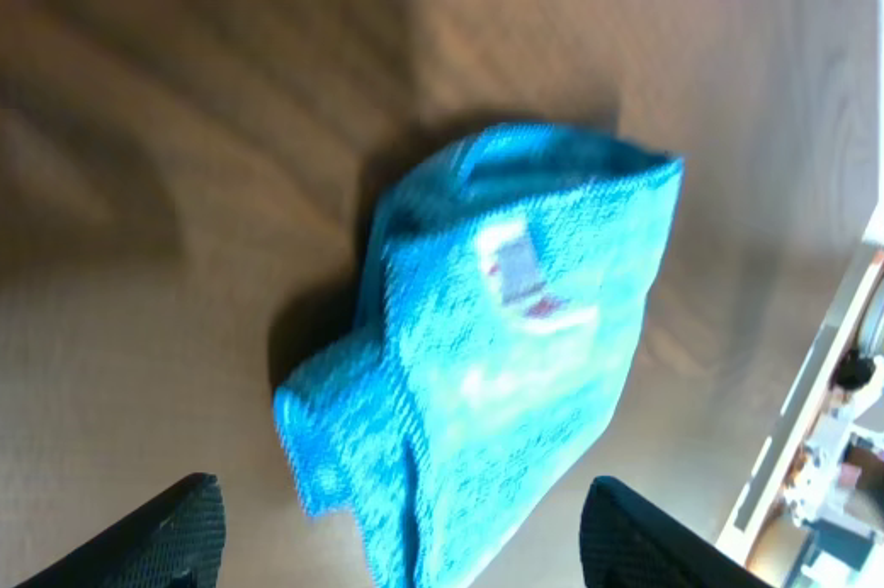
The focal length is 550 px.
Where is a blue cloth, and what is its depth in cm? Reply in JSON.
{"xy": [447, 408], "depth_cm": 15.8}
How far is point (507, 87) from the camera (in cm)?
18.3
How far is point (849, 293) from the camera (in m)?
1.076
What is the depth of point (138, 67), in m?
0.109
